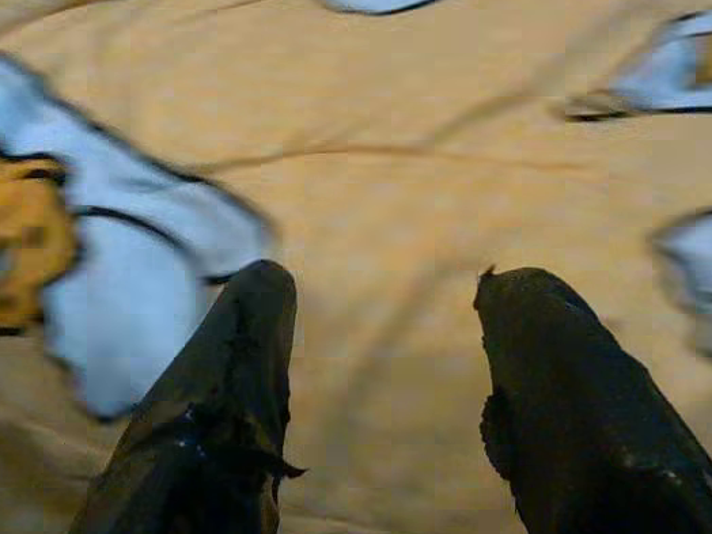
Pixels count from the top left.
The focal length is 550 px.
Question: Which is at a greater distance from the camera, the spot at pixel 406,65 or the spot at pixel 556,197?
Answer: The spot at pixel 406,65

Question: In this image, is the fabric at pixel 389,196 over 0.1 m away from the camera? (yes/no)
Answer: Yes

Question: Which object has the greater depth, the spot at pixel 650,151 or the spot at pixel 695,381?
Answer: The spot at pixel 650,151

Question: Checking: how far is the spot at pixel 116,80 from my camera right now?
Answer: 0.297 m

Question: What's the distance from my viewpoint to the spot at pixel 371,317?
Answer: 0.229 m

